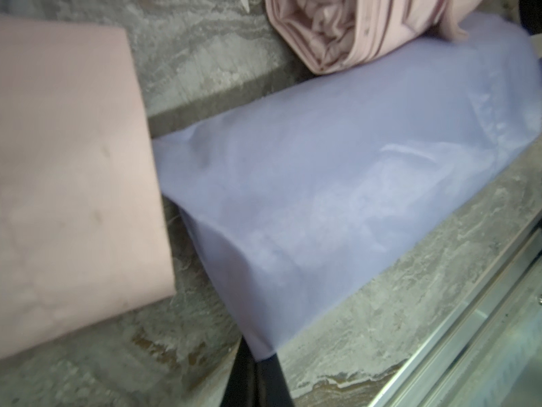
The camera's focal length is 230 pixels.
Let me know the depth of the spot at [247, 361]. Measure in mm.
73 mm
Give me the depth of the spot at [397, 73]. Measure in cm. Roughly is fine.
9 cm
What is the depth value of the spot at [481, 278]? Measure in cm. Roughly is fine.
19 cm
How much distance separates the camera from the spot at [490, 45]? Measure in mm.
100 mm
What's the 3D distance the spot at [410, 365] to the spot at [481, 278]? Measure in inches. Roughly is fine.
4 in
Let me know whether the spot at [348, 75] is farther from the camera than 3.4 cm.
yes
